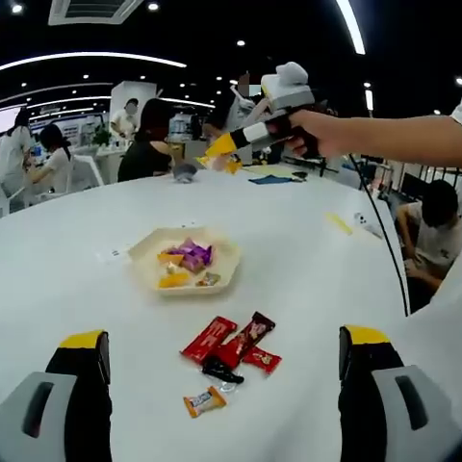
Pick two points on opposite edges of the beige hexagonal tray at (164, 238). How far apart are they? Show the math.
Physical span ≈ 20.2 cm
Edge pixels: (132, 260), (239, 260)
Span in the image = 239 - 132 = 107 px
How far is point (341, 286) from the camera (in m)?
0.36
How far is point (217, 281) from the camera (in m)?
0.34
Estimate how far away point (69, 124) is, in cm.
400.6
